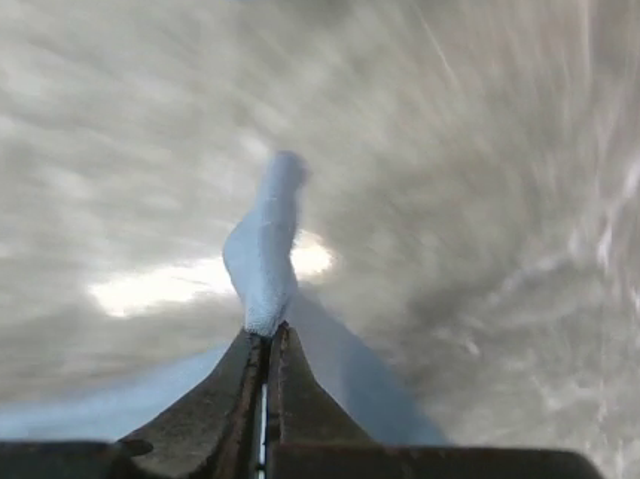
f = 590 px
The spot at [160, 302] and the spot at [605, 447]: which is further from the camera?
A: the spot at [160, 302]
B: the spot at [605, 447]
A
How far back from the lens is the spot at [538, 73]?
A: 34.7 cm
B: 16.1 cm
A
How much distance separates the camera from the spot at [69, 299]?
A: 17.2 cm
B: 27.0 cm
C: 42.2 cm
C
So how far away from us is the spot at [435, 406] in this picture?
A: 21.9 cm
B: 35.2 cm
B
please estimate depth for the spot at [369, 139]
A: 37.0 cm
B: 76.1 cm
A
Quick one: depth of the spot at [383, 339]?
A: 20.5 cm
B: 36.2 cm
B
